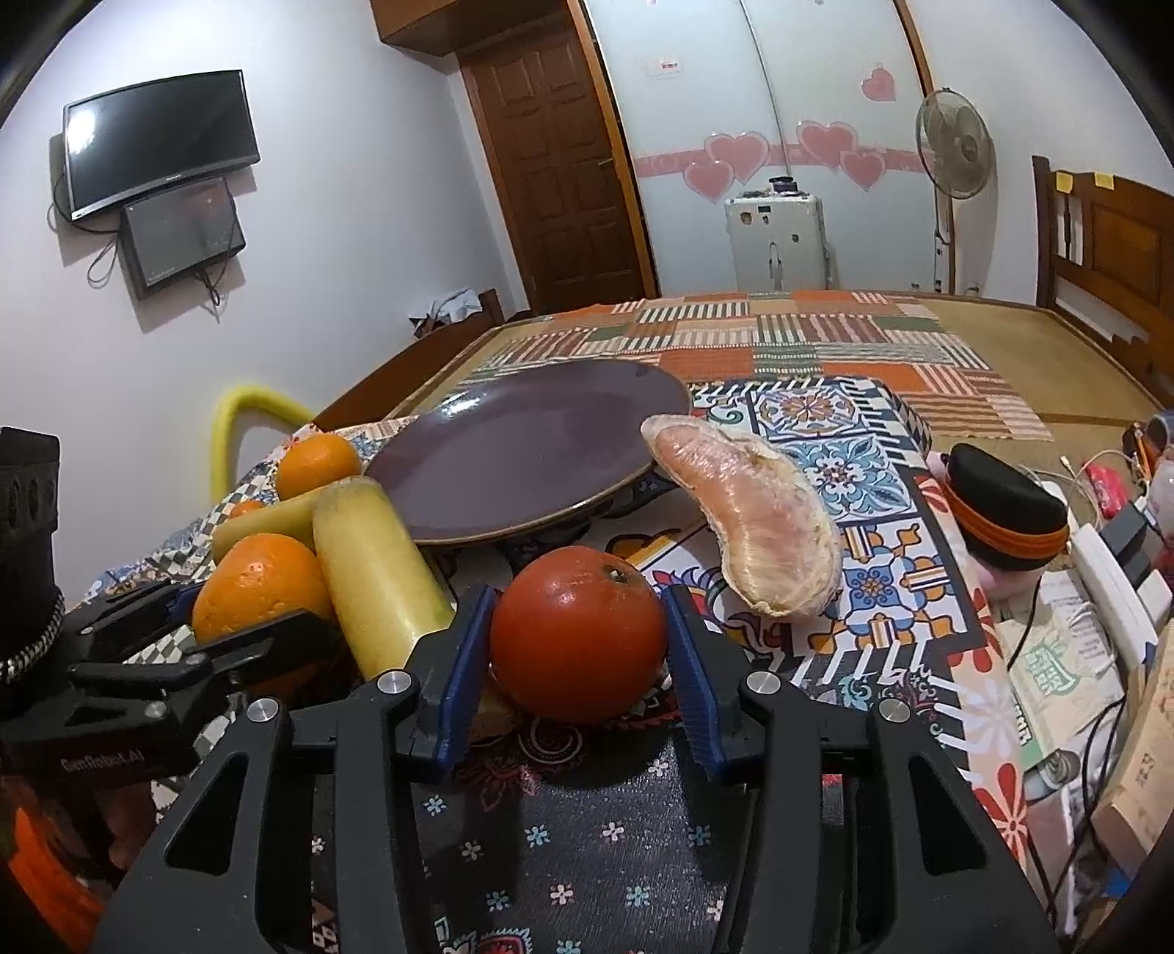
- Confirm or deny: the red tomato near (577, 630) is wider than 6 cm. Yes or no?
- No.
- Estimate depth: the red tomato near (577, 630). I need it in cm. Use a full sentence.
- The red tomato near (577, 630) is at a depth of 9.8 cm.
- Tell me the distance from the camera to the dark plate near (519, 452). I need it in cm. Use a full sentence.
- The dark plate near (519, 452) is at a depth of 26.0 cm.
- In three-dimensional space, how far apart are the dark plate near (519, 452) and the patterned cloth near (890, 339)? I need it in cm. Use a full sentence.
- Going straight from the dark plate near (519, 452) to the patterned cloth near (890, 339) covers 86.0 cm.
